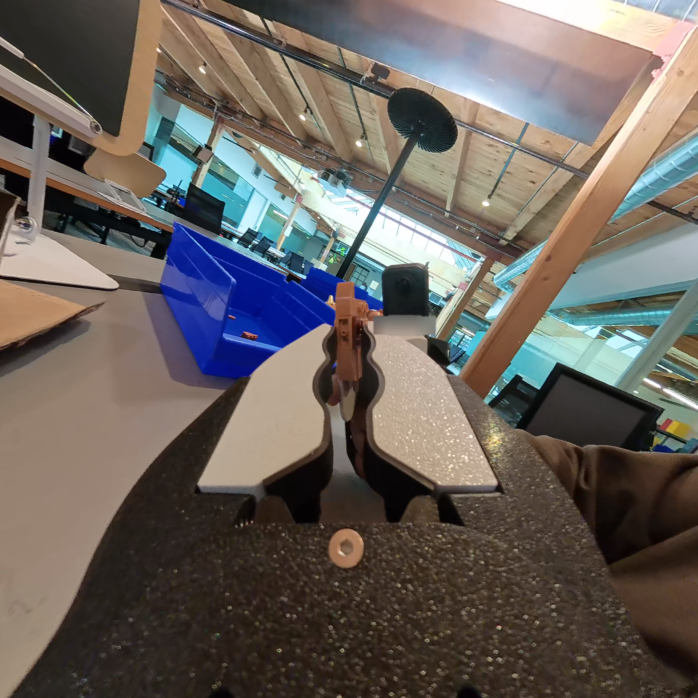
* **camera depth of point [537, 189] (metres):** 4.08
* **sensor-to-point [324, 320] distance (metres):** 0.48
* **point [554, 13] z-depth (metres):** 1.64
